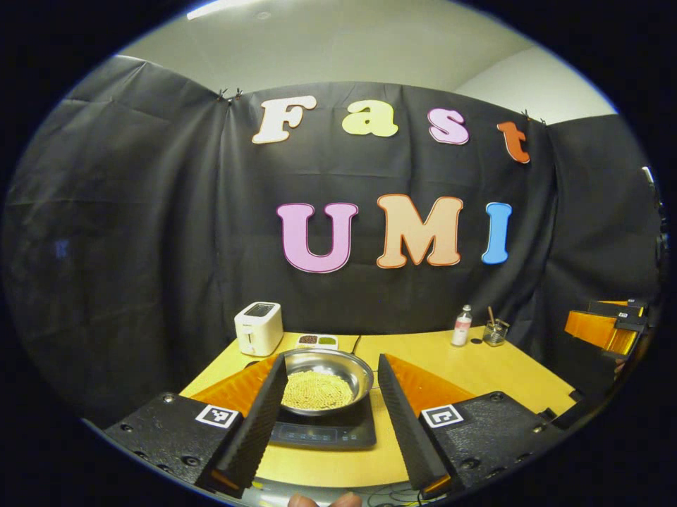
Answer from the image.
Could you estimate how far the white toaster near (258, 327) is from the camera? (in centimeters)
It's about 66.1 centimeters away.
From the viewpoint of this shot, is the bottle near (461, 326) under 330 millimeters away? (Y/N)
N
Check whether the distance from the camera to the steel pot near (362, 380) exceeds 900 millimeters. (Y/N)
N
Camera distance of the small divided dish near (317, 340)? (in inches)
The small divided dish near (317, 340) sits about 31.7 inches away.
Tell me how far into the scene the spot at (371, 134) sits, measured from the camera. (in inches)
About 31.5 inches.
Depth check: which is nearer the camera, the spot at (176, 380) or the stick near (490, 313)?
The spot at (176, 380), it seems.
